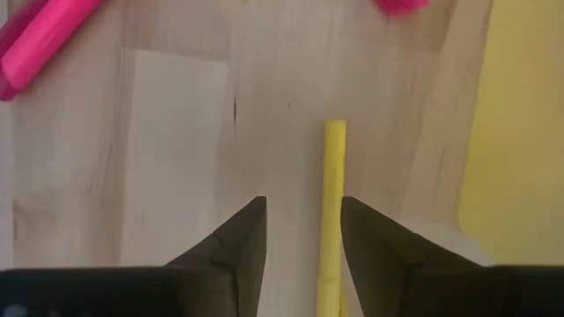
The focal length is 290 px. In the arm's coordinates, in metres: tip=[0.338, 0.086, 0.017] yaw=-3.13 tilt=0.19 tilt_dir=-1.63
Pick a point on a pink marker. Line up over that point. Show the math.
Pink marker: at (36, 32)
Going straight down, the gripper lands at: (300, 188)
Error right in the image ≈ -0.106 m
Error up in the image ≈ 0.067 m
Image right, in the arm's axes = (cos(yaw), sin(yaw)) = (cos(-3.13), sin(-3.13)) = (-1.000, -0.012)
Image up, in the arm's axes = (-sin(yaw), cos(yaw)) = (0.012, -1.000)
Move = error right × image right + error up × image up = -0.106 × (-1.000, -0.012) + 0.067 × (0.012, -1.000) = (0.107, -0.066) m
Target = tip + move = (0.338, 0.086) + (0.107, -0.066) = (0.445, 0.020) m
Distance to move = √(0.107² + (-0.066)²) = 0.126 m
Lined up before moving (within 0.02 m)? 0.126 ≥ 0.02, so no
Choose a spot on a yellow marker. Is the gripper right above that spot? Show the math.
Yellow marker: at (336, 127)
Going straight down, the gripper lands at: (300, 188)
Error right in the image ≈ 0.016 m
Error up in the image ≈ 0.030 m
Image right, in the arm's axes = (cos(yaw), sin(yaw)) = (cos(-3.13), sin(-3.13)) = (-1.000, -0.012)
Image up, in the arm's axes = (-sin(yaw), cos(yaw)) = (0.012, -1.000)
Move = error right × image right + error up × image up = 0.016 × (-1.000, -0.012) + 0.030 × (0.012, -1.000) = (-0.016, -0.030) m
Target = tip + move = (0.338, 0.086) + (-0.016, -0.030) = (0.322, 0.056) m
Distance to move = √((-0.016)² + (-0.030)²) = 0.034 m
Lined up (within 0.02 m)? 0.034 ≥ 0.02, so no
